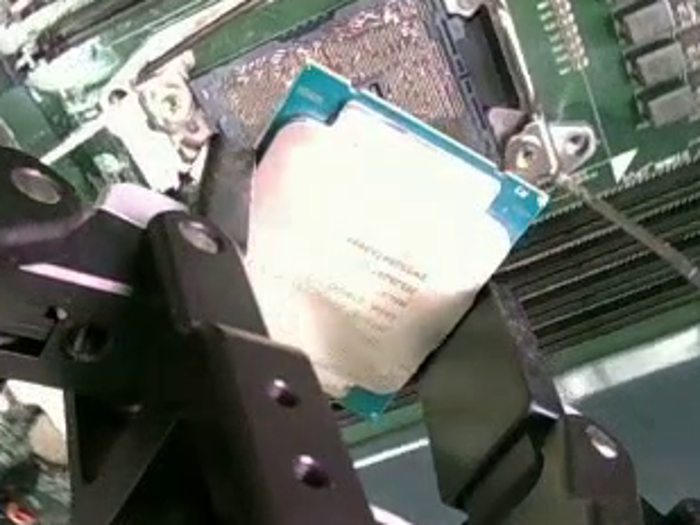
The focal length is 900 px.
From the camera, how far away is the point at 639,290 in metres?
0.24

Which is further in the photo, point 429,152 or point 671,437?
point 671,437

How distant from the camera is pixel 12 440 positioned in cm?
26.0

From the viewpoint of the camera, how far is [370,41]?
8.15 inches

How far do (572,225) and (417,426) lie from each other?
72 mm

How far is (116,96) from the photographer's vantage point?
0.21 metres

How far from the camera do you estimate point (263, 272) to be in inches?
5.98

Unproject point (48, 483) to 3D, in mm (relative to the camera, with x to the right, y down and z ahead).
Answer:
(-93, 68, 267)

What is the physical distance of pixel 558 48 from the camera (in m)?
0.21

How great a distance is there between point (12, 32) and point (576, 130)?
13.3cm

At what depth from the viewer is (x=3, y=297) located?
0.10m

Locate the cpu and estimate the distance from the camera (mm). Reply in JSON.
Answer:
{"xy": [381, 250], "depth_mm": 152}

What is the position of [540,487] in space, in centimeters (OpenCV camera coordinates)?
(2.5, 3.0, 11.8)

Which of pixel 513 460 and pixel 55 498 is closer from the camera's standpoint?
pixel 513 460

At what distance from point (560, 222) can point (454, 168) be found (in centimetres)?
8.9

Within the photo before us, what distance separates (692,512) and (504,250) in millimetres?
53

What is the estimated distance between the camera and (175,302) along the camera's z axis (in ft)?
0.33

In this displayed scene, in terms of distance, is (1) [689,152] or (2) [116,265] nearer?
(2) [116,265]
